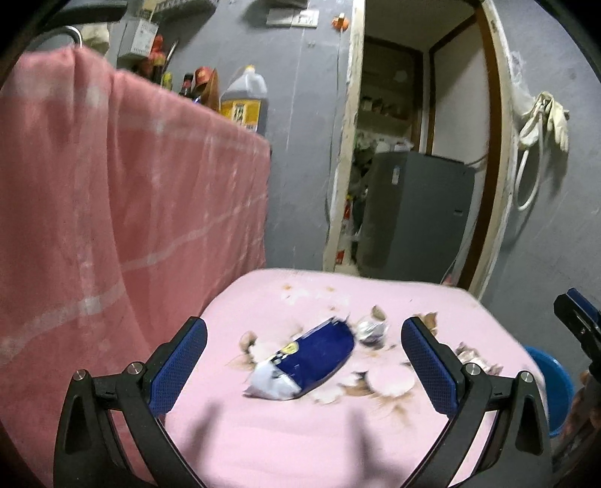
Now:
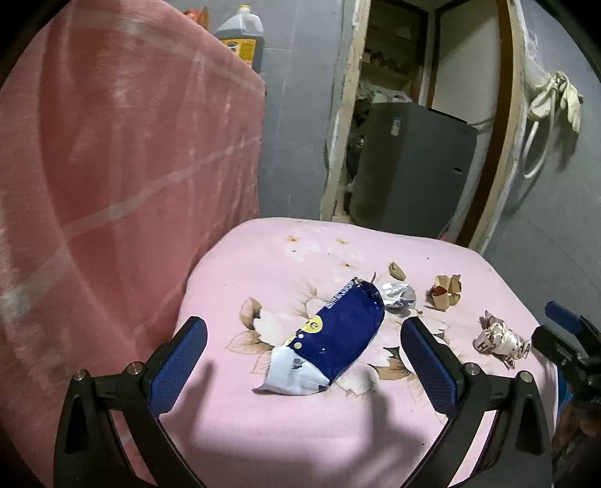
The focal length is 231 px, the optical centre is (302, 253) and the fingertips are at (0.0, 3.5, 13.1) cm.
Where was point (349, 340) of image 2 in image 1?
[321, 362]
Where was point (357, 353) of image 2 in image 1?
[327, 373]
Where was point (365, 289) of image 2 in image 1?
[340, 326]
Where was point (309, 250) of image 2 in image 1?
[301, 296]
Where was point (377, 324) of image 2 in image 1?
[347, 353]
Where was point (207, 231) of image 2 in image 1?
[218, 278]
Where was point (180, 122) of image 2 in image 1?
[196, 193]
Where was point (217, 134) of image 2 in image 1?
[226, 198]
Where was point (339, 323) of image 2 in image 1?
[313, 349]
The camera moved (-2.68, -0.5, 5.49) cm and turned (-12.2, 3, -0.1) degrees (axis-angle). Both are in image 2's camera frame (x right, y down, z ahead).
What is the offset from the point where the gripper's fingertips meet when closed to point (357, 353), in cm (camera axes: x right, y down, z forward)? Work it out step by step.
Same point in image 1: (327, 373)
Lens distortion: large, but it has little effect on this depth
With the camera's turn undone = (327, 373) rotated by (12.2, -3, 0.1) degrees = (313, 316)
Shift in x = 313 - 357 = -44 px
Pixels from centre = 313 - 302 = 11 px
Depth = (focal length · move right - pixels from centre · move ahead) / shift = (231 · (-2.68) - 11 · 5.49) / (-44) = (-619.08 - 60.39) / (-44) = -679.47 / (-44) = 15.4 cm
Right of the camera ≈ 4.0 cm
Down from the camera ≈ 7.3 cm
Offset = (right, down, depth) - fingertips = (4.0, 7.3, 15.4) - (0.0, 3.5, 13.1) = (4.0, 3.8, 2.3) cm
If I closed now, would that point be between the fingertips? no
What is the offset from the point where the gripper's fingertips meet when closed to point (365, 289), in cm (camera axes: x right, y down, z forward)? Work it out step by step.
Same point in image 1: (340, 326)
Lens distortion: small
With the camera's turn undone = (340, 326) rotated by (12.2, -3, 0.1) degrees = (326, 274)
Shift in x = 326 - 365 = -39 px
Pixels from centre = 326 - 302 = 24 px
Depth = (focal length · move right - pixels from centre · move ahead) / shift = (231 · (-2.68) - 24 · 5.49) / (-39) = (-619.08 - 131.76) / (-39) = -750.84 / (-39) = 19.3 cm
Right of the camera ≈ 5.5 cm
Down from the camera ≈ 3.1 cm
Offset = (right, down, depth) - fingertips = (5.5, 3.1, 19.3) - (0.0, 3.5, 13.1) = (5.5, -0.4, 6.2) cm
If I closed now, would that point be between the fingertips? no
